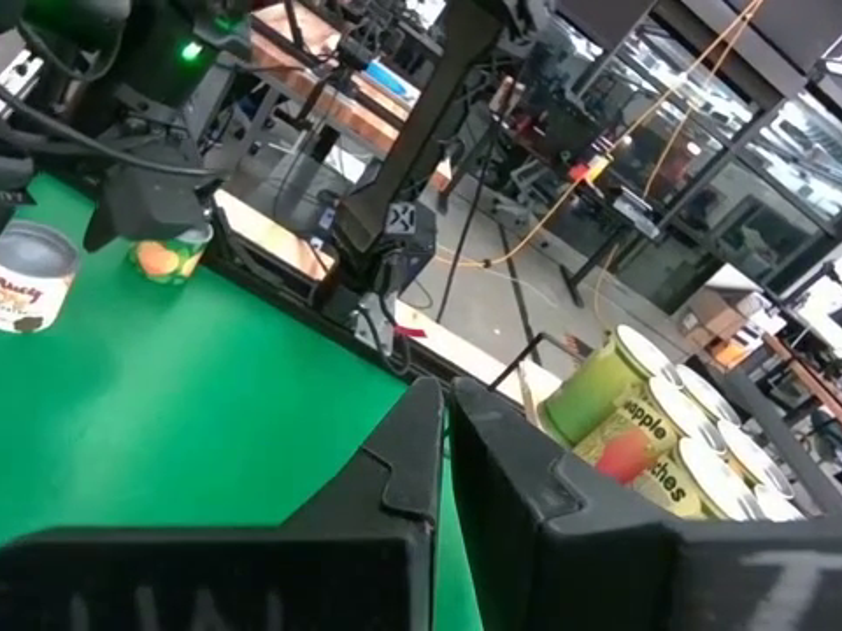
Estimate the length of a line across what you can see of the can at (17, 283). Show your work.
Physical span ≈ 8.1 cm
Edge pixels: (1, 328), (40, 225)
Apparent span = √((40 - 1)² + (328 - 225)²) = 110 px
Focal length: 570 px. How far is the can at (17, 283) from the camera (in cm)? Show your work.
Depth = focal length × physical span / apparent span = 570 × 8.1 / 110 = 42.0 cm
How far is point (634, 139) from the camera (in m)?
4.319
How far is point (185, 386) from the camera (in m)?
0.482
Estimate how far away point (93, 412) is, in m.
0.411
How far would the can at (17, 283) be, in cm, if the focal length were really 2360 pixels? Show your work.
Depth = focal length × physical span / apparent span = 2360 × 8.1 / 110 = 173.8 cm
